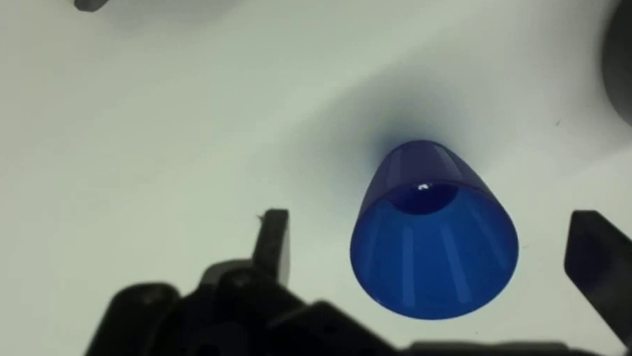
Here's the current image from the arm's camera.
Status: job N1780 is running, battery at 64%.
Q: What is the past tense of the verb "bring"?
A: The past tense of "bring" is "brought".
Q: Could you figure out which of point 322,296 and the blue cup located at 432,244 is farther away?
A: point 322,296
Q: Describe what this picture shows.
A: A blue plastic cup sits on a white surface between the black fingers of a gripper, with parts of other dark objects at the edges.
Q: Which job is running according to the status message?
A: The job running is N1780.
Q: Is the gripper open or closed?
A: It is open.
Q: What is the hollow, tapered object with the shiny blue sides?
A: It is a cup.
